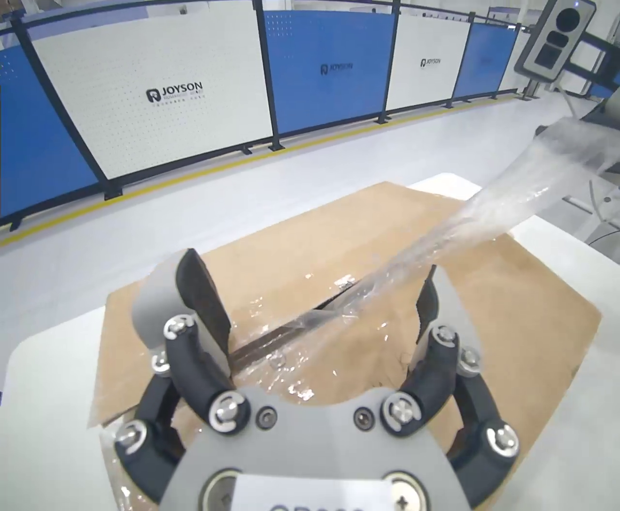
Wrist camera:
> How far apart, point to point, are pixel (485, 134) and pixel (115, 55) in millimeters? Roughly is fine.
About 3488 millimetres
> Pixel (485, 134) — depth in millimeters? Roughly is fine.
About 2578 millimetres
> Measure the straight-line distance from pixel (210, 64) to pixel (255, 369). (Unit: millimeters) Roughly is fine.
About 2267 millimetres
